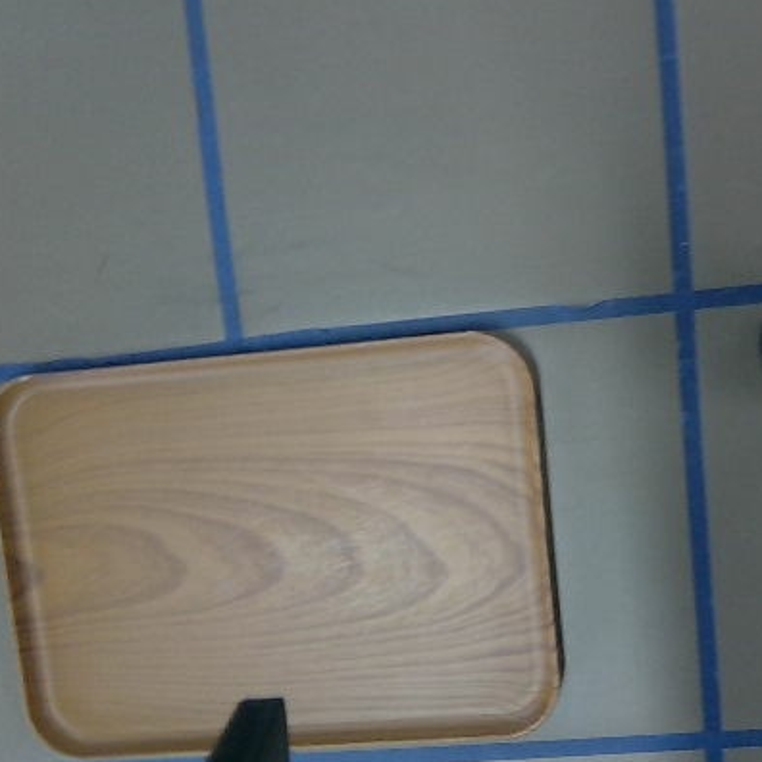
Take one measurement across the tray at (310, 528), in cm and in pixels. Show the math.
Real size ≈ 31.1 cm
Edges: (9, 578), (546, 529)
Size in pixels = sqrt((546 - 9)^2 + (578 - 529)^2) = 539 px
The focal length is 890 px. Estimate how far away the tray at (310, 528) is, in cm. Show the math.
Distance = focal length * real size / size in pixels = 890 * 31.1 / 539 = 51.4 cm
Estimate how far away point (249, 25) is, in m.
0.466
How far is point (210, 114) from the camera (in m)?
0.474
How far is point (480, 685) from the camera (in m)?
0.495
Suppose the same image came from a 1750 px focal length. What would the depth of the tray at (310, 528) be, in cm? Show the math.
Distance = focal length * real size / size in pixels = 1750 * 31.1 / 539 = 101.0 cm
